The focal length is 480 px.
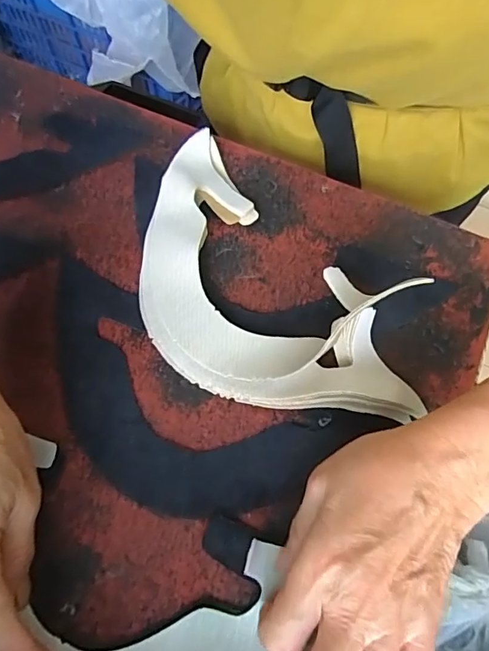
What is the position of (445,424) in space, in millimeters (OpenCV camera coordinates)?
(98, 48, 230)

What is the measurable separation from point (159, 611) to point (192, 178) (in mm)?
284

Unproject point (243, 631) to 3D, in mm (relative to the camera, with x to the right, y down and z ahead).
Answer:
(0, 161, 263)

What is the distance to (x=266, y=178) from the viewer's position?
392 millimetres

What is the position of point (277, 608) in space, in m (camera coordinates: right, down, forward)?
(0.015, 0.128, 0.225)

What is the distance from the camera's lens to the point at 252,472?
0.977 ft

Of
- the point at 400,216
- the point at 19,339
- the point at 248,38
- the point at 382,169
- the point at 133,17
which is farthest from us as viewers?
the point at 133,17

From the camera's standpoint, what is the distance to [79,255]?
36.4cm

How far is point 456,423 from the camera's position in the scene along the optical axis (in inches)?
8.94

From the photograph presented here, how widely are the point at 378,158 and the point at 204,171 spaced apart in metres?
0.163

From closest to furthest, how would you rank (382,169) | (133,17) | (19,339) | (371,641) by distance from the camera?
(371,641) < (19,339) < (382,169) < (133,17)

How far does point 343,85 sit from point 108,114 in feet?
0.732

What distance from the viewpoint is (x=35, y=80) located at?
0.440 metres

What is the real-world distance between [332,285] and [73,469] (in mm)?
201

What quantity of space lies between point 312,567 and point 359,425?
0.103 meters

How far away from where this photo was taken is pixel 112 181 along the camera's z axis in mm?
391

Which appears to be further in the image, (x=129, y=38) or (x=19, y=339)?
(x=129, y=38)

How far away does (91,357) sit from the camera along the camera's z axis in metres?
0.333

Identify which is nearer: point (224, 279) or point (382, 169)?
point (224, 279)

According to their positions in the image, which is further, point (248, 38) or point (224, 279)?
point (224, 279)

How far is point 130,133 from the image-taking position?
414 mm

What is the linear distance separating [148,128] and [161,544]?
1.071 ft

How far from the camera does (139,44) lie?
35.11 inches
